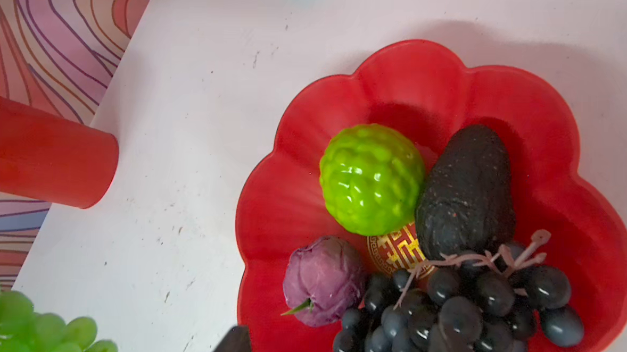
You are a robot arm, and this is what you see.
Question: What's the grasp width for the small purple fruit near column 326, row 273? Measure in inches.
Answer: Somewhere near 2.3 in.

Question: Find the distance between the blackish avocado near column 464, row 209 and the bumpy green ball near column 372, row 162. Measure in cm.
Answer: 6.4 cm

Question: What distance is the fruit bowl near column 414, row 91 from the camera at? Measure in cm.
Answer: 28.0 cm, roughly.

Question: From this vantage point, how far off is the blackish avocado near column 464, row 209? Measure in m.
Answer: Approximately 0.211 m.

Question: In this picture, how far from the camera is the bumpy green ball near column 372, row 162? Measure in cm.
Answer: It's about 23.8 cm away.

